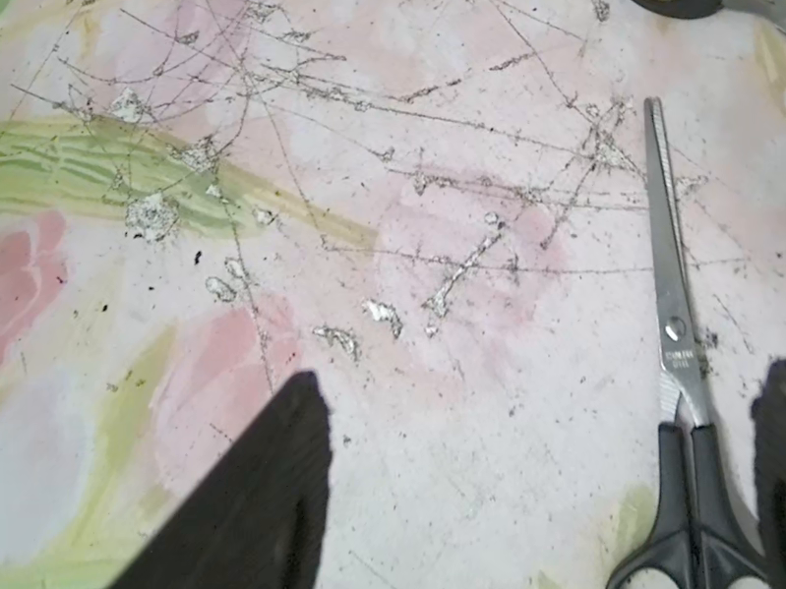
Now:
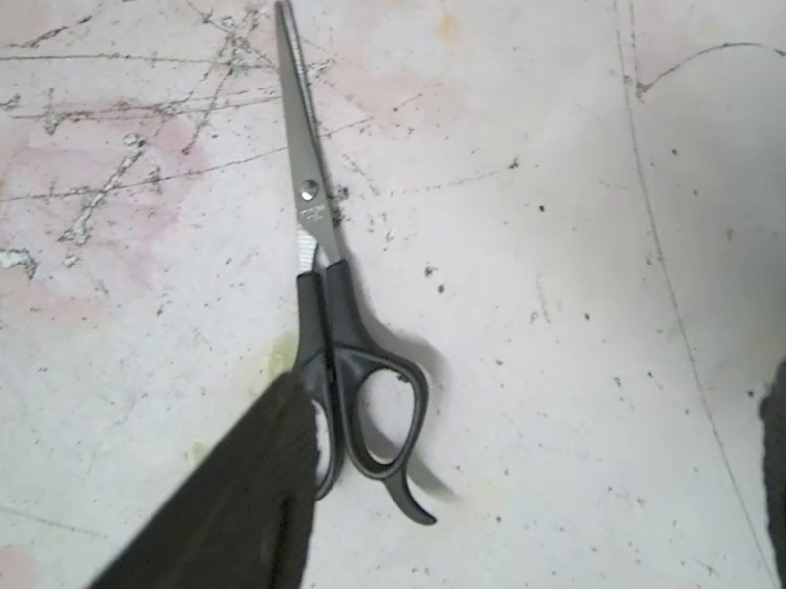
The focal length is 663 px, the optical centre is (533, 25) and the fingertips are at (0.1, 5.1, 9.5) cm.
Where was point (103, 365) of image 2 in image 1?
[456, 451]
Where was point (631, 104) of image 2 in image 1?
out of view
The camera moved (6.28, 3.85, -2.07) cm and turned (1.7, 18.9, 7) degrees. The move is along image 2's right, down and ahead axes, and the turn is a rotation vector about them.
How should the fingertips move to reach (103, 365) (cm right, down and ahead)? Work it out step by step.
In image 1: (456, 451)
Lens distortion: small
With the camera's turn undone = (456, 451) rotated by (-1.7, -18.9, -7) degrees = (276, 539)
Shift in y = 539 − 365 = 174 px
Pixels from centre = 539 − 25 = 514 px
Depth = (focal length × move down − pixels from centre × move ahead) / shift = (663 × 3.85 − 514 × (-2.07)) / 174 = (2552.55 − (-1063.98)) / 174 = 3616.53 / 174 = 20.8 cm
Right of the camera ≈ -13.6 cm
Down from the camera ≈ 9.9 cm
From the fingertips = (right, down, depth) − fingertips = (-13.6, 9.9, 20.8) − (0.1, 5.1, 9.5) = (-13.7, 4.8, 11.3) cm
Would the fingertips close on that exact spot? no
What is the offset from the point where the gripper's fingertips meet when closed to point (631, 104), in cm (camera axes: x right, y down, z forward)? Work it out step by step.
In image 1: out of view, so can't triangulate
Depth ≈ 23.3 cm
Right of the camera ≈ 3.4 cm
Down from the camera ≈ 2.6 cm
From the fingertips = (right, down, depth) − fingertips = (3.4, 2.6, 23.3) − (0.1, 5.1, 9.5) = (3.3, -2.5, 13.8) cm
Would the fingertips close on that exact spot? no
